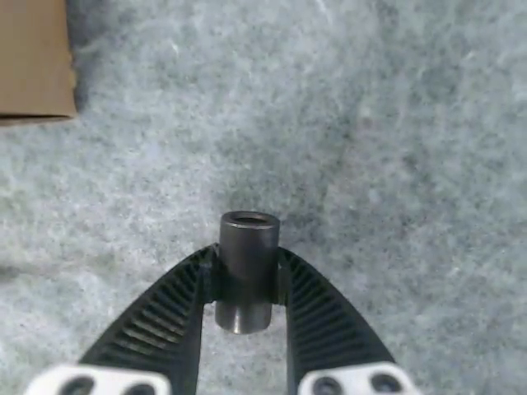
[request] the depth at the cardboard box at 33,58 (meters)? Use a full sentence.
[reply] The estimated depth of the cardboard box at 33,58 from the camera is 0.107m.
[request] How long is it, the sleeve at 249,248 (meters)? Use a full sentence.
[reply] Physically, the sleeve at 249,248 is about 0.038m in length.
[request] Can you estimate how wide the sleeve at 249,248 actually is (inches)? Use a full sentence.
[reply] The width across the sleeve at 249,248 works out to 0.7in.
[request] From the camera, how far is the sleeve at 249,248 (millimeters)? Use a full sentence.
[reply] The z-distance from the camera to the sleeve at 249,248 is 111mm.
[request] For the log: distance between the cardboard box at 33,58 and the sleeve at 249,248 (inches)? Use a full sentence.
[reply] The cardboard box at 33,58 and the sleeve at 249,248 sit about 3.3in from each other.
